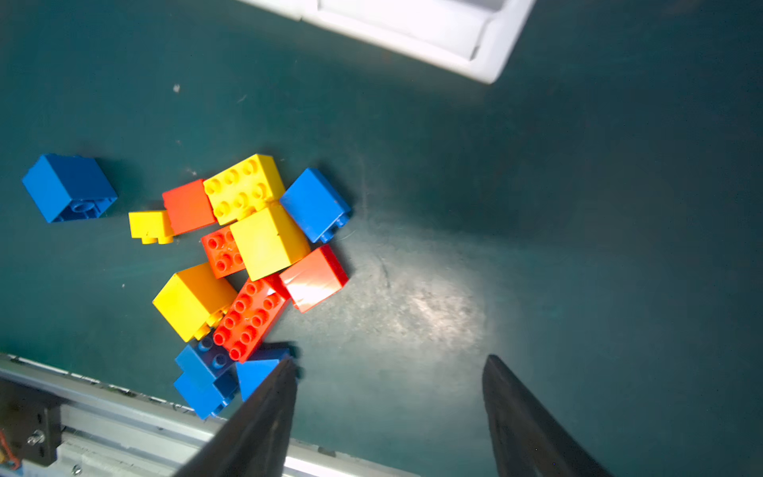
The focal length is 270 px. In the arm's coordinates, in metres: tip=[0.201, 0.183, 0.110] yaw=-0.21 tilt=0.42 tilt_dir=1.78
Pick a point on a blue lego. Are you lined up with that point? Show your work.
Blue lego: pixel (67, 184)
Going straight down, the gripper lands at: (406, 292)
Offset right in the image: about -0.257 m
Offset up in the image: about 0.071 m
Image right, in the arm's axes = (cos(yaw), sin(yaw)) = (cos(-0.21), sin(-0.21)) = (0.978, -0.208)
Image up, in the arm's axes = (-sin(yaw), cos(yaw)) = (0.208, 0.978)
Move = offset right * image right + offset up * image up = -0.257 * (0.978, -0.208) + 0.071 * (0.208, 0.978) = (-0.237, 0.123) m
Goal = tip + move = (0.201, 0.183) + (-0.237, 0.123) = (-0.036, 0.306) m
Distance to move = sqrt((-0.237)^2 + 0.123^2) = 0.267 m
Lined up (within 0.02 m)? 0.267 >= 0.02, so no
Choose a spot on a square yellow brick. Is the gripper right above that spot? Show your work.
Square yellow brick: pixel (194, 299)
Going straight down, the gripper lands at: (406, 292)
Offset right in the image: about -0.150 m
Offset up in the image: about -0.005 m
Image right, in the arm's axes = (cos(yaw), sin(yaw)) = (cos(-0.21), sin(-0.21)) = (0.978, -0.208)
Image up, in the arm's axes = (-sin(yaw), cos(yaw)) = (0.208, 0.978)
Move = offset right * image right + offset up * image up = -0.150 * (0.978, -0.208) + (-0.005) * (0.208, 0.978) = (-0.148, 0.026) m
Goal = tip + move = (0.201, 0.183) + (-0.148, 0.026) = (0.053, 0.209) m
Distance to move = sqrt((-0.148)^2 + 0.026^2) = 0.150 m
Lined up (within 0.02 m)? 0.150 >= 0.02, so no
